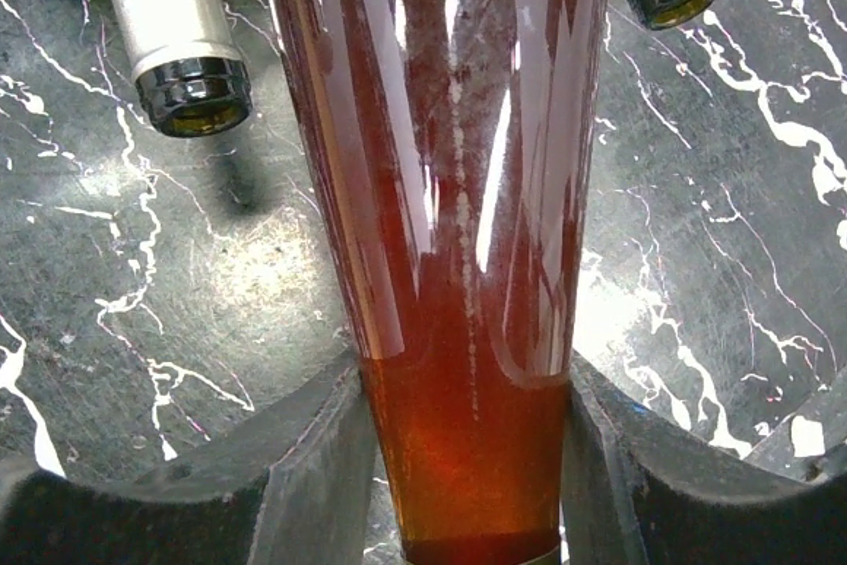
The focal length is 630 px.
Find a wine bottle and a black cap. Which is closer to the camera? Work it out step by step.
Wine bottle: pixel (441, 15), depth ≈ 8.3 cm
Black cap: pixel (196, 88), depth ≈ 16.2 cm
Comparison: 8.3 < 16.2
Closer: wine bottle
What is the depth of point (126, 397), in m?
0.23
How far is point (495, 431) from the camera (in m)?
0.11
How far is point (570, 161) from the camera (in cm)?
9.9
